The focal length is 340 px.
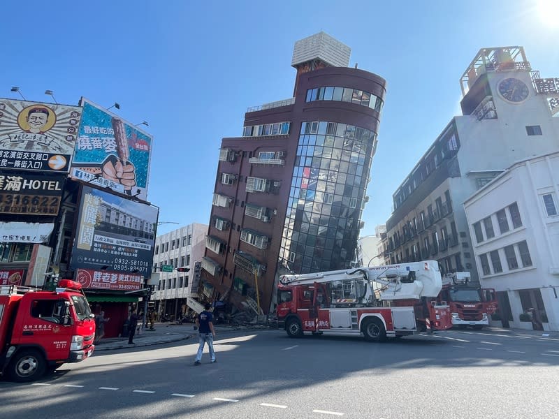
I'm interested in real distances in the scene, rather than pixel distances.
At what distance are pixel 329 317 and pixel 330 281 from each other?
1961 millimetres

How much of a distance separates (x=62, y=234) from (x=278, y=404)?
23.9m

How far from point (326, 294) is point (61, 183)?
20114 mm

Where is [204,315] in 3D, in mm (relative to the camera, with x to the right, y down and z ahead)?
(-2517, 3547, 11258)

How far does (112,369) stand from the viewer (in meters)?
10.6

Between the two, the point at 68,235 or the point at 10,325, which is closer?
the point at 10,325

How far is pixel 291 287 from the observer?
21.0m

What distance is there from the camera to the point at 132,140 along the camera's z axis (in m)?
30.7

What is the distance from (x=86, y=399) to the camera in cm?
693

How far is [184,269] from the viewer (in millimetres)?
31281

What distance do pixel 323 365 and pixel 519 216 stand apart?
25.3m

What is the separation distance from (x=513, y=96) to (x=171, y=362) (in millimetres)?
46423

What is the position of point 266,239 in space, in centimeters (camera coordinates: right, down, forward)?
(-155, 355, 4016)

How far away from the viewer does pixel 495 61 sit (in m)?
42.2

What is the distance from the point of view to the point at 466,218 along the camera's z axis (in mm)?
36312

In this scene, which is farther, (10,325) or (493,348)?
(493,348)

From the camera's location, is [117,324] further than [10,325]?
Yes

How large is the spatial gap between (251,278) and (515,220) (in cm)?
2728

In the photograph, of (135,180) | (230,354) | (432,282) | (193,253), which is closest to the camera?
(230,354)

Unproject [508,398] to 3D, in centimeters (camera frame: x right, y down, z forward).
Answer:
(423, 350, 621)

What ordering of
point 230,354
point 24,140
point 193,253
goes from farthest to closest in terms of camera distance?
point 193,253 > point 24,140 > point 230,354

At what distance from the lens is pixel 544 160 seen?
25.5 meters

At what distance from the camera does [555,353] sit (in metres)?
12.0
